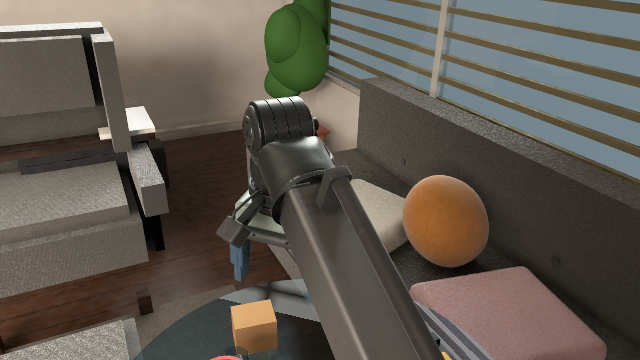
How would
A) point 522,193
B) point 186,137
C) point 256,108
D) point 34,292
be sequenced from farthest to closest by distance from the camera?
point 186,137
point 34,292
point 522,193
point 256,108

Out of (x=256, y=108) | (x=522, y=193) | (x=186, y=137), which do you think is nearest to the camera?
(x=256, y=108)

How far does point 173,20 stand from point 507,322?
3500mm

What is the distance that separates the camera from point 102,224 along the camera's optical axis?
6.543ft

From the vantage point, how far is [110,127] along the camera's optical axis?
7.154 ft

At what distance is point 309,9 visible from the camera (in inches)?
127.12

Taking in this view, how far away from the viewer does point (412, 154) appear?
2.537 m

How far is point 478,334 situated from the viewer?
1455mm

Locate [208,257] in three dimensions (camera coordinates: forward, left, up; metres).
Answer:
(2.673, 0.640, -0.444)

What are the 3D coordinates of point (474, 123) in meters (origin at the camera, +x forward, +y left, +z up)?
(2.199, -0.729, 0.267)

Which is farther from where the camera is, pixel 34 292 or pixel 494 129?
pixel 34 292

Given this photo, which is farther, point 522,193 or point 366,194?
point 366,194

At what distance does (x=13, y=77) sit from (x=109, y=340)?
1.287 meters

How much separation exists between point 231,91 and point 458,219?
10.081 ft

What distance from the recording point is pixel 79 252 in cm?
194.9

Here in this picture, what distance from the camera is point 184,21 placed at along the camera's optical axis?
154.88 inches

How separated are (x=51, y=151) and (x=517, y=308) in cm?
210.2

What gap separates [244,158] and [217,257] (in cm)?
135.9

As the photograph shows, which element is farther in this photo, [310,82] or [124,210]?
[310,82]

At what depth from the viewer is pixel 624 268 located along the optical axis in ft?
5.211

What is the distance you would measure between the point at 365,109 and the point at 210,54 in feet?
6.271

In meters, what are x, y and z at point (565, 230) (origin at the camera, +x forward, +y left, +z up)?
(1.768, -0.931, -0.192)

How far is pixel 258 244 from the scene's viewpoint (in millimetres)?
2797
